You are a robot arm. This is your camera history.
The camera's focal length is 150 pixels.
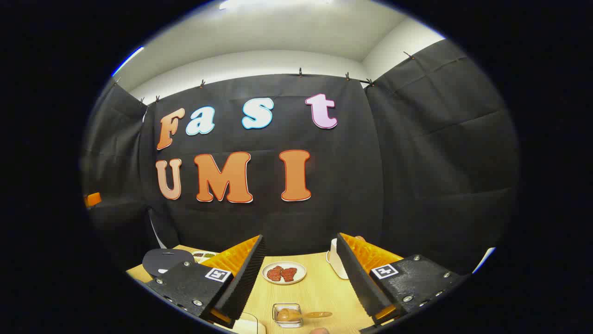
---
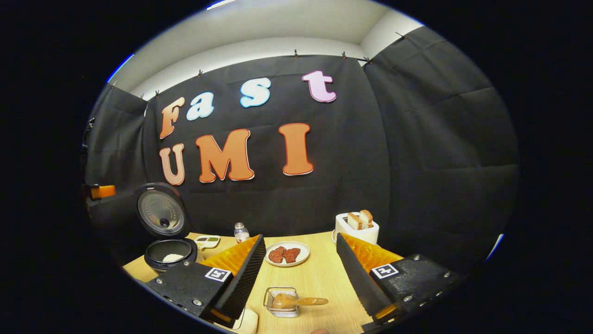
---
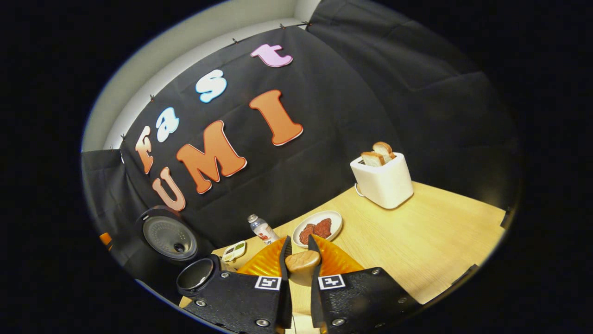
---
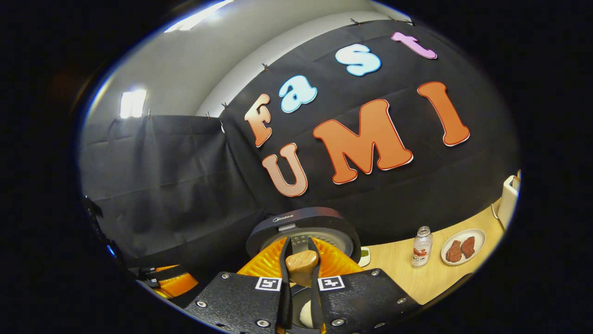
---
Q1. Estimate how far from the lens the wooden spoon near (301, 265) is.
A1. 82 millimeters

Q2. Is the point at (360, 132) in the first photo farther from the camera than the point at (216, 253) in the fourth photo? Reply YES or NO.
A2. YES

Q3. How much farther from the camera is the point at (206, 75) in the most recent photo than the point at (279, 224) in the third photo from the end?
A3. 322 millimeters

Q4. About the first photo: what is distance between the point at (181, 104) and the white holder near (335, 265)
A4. 1471 millimeters

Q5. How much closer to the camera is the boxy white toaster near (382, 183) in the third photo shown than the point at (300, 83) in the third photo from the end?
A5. 390 millimeters

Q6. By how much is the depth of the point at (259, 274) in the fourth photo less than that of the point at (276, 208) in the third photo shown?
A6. 668 millimeters

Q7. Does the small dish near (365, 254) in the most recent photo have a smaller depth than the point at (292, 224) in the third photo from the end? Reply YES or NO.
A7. YES

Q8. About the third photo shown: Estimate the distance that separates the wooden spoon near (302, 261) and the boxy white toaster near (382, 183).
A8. 352 millimeters

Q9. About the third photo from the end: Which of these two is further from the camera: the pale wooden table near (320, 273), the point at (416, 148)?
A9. the point at (416, 148)

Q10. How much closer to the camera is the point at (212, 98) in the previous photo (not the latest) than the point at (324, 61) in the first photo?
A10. 332 millimeters

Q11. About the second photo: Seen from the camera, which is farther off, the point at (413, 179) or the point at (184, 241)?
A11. the point at (413, 179)

